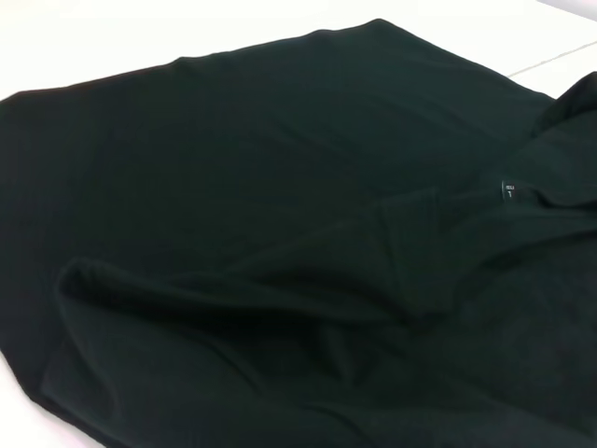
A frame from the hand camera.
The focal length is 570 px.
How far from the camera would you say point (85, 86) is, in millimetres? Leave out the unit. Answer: 470
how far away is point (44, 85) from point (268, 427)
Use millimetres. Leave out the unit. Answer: 358
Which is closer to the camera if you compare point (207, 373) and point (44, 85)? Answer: point (207, 373)
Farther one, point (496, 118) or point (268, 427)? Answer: point (496, 118)
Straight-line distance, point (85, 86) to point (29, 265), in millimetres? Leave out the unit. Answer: 216
